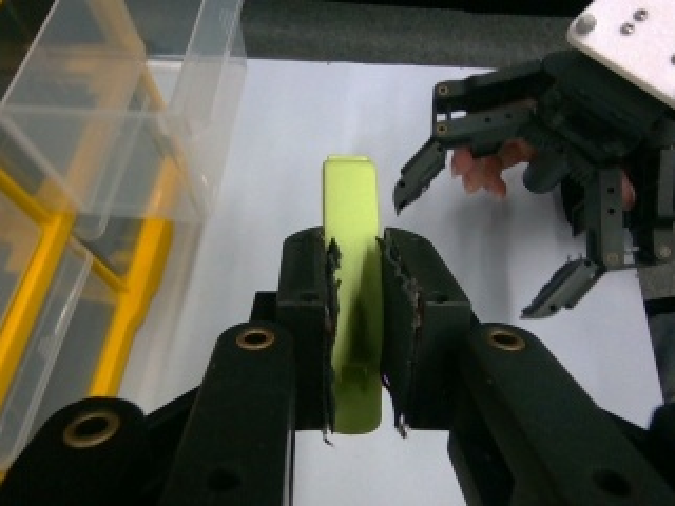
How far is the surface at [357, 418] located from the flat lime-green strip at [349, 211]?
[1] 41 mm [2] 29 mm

1

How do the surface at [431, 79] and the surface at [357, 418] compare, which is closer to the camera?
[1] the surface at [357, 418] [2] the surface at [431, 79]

1

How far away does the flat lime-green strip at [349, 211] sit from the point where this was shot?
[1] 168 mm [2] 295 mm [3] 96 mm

3

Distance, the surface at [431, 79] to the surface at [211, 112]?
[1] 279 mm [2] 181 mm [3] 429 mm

1

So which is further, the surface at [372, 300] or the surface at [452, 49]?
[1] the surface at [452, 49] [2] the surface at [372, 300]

1

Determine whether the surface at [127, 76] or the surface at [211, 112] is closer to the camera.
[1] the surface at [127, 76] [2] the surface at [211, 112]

2

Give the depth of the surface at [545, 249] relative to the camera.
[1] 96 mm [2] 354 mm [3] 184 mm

2

